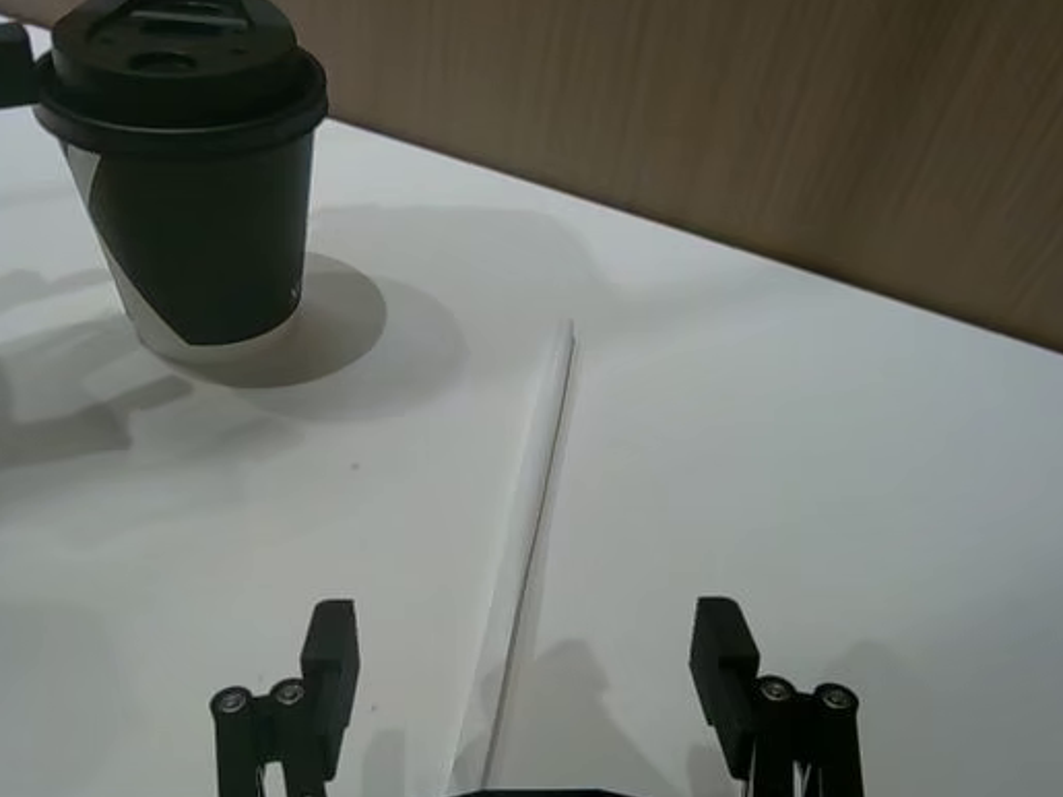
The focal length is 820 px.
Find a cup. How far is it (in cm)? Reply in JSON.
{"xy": [184, 102], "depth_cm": 22.3}
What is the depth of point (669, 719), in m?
0.213
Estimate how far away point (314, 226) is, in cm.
37.7
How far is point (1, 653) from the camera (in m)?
0.205
